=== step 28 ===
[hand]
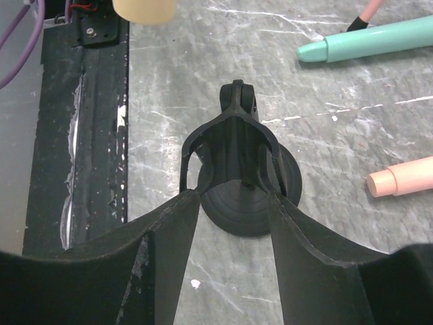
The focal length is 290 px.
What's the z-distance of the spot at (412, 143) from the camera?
0.317 m.
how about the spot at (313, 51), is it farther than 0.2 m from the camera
Yes.
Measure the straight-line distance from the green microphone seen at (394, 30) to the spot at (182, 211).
0.354 m.
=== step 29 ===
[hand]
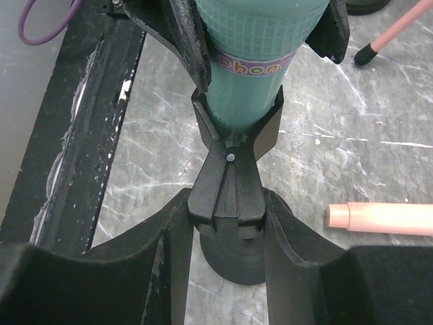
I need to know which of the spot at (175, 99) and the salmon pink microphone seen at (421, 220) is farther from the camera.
The spot at (175, 99).
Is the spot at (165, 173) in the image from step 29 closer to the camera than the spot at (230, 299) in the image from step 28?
No.
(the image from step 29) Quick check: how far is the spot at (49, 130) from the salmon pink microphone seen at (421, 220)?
0.461 m.
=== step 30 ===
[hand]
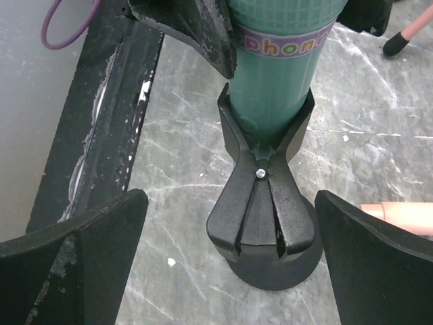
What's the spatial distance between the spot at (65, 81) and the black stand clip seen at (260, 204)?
0.419 m.
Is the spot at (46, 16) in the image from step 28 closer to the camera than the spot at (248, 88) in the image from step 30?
No.
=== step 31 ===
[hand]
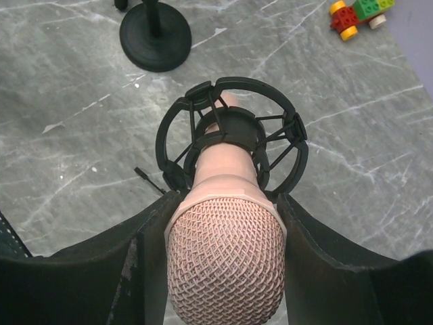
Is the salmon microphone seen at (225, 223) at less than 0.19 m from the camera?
Yes.
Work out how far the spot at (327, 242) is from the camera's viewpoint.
0.080 m.
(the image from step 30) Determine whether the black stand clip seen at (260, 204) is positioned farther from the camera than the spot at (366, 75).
No.
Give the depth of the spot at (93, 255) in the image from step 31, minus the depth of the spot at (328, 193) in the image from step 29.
-0.265 m.
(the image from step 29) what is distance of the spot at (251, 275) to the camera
0.320 m.
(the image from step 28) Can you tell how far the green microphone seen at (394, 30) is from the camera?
0.332 m.
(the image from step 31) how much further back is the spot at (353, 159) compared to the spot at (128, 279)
0.424 m.
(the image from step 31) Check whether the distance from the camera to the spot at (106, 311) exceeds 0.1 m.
No.
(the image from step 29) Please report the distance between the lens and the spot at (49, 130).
0.407 m.
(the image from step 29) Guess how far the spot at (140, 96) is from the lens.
0.408 m.
